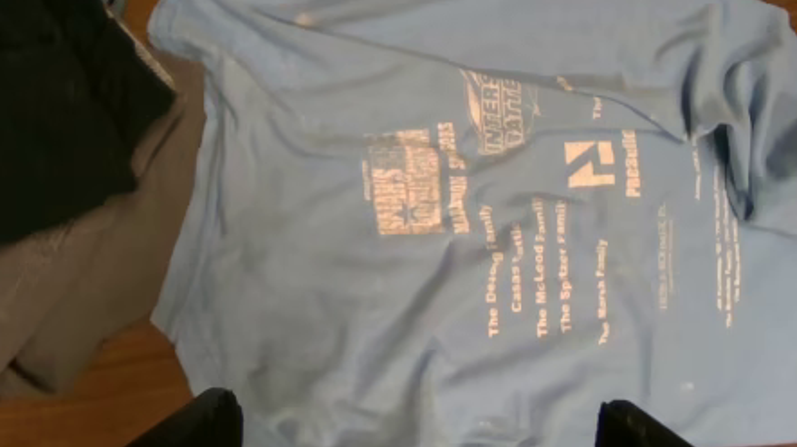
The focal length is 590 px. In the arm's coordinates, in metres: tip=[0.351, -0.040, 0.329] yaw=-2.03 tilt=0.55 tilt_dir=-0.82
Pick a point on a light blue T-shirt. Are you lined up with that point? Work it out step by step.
Light blue T-shirt: pixel (538, 218)
Spot straight below the gripper: (322, 283)
Error right in the image ≈ 0.166 m
Error up in the image ≈ 0.050 m
Image right, in the arm's axes = (cos(yaw), sin(yaw)) = (cos(-2.03), sin(-2.03)) = (-0.443, -0.896)
Image up, in the arm's axes = (-sin(yaw), cos(yaw)) = (0.896, -0.443)
Move = error right × image right + error up × image up = 0.166 × (-0.443, -0.896) + 0.050 × (0.896, -0.443) = (-0.029, -0.171) m
New position = tip + move = (0.351, -0.040) + (-0.029, -0.171) = (0.322, -0.211) m
Distance to move = √((-0.029)² + (-0.171)²) = 0.173 m
Lined up (within 0.02 m)? 0.173 ≥ 0.02, so no
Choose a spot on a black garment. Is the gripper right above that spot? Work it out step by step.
Black garment: pixel (6, 98)
Spot straight below the gripper: (322, 283)
Error right in the image ≈ -0.150 m
Error up in the image ≈ 0.094 m
Image right, in the arm's axes = (cos(yaw), sin(yaw)) = (cos(-2.03), sin(-2.03)) = (-0.443, -0.896)
Image up, in the arm's axes = (-sin(yaw), cos(yaw)) = (0.896, -0.443)
Move = error right × image right + error up × image up = -0.150 × (-0.443, -0.896) + 0.094 × (0.896, -0.443) = (0.151, 0.093) m
New position = tip + move = (0.351, -0.040) + (0.151, 0.093) = (0.502, 0.053) m
Distance to move = √(0.151² + 0.093²) = 0.177 m
Lined up (within 0.02 m)? 0.177 ≥ 0.02, so no
